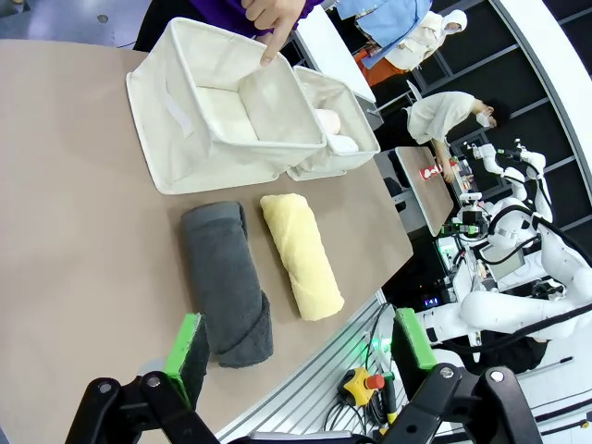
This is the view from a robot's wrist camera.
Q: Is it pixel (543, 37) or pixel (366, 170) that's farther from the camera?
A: Looking at pixel (543, 37) and pixel (366, 170), the one further back is pixel (543, 37).
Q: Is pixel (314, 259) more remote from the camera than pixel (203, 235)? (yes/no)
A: yes
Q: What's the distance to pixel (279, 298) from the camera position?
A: Along the camera's viewing axis, pixel (279, 298) is 54.1 cm out.
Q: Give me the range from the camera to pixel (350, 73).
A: The distance between the camera and pixel (350, 73) comes out to 141.0 cm.
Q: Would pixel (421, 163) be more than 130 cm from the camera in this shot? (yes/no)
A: yes
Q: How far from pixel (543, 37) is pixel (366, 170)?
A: The straight-line distance between pixel (366, 170) and pixel (543, 37) is 396.9 cm.
